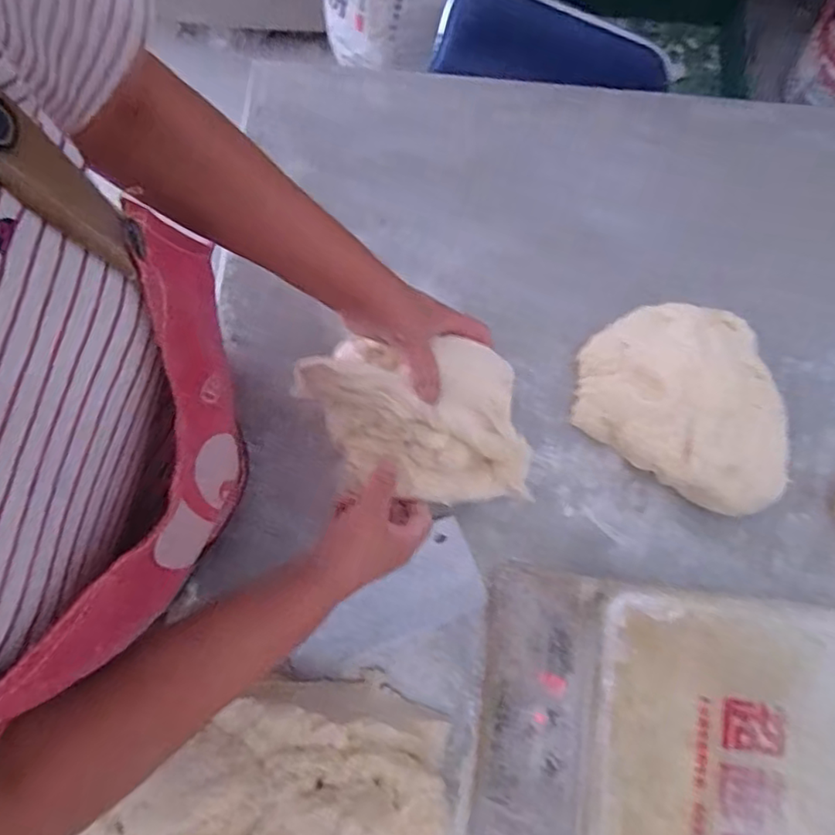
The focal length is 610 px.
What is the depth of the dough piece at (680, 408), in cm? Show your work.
Endpoints: (570, 408), (786, 408)
Physical span ≈ 20.6 cm
Apparent span = 786 - 570 = 216 px
Distance from the camera = focal length · physical span / apparent span = 610 · 20.6 / 216 = 58.2 cm
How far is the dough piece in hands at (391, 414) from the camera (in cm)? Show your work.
Endpoints: (294, 393), (513, 393)
Physical span ≈ 18.3 cm
Apparent span = 513 - 294 = 219 px
Distance from the camera = focal length · physical span / apparent span = 610 · 18.3 / 219 = 51.0 cm
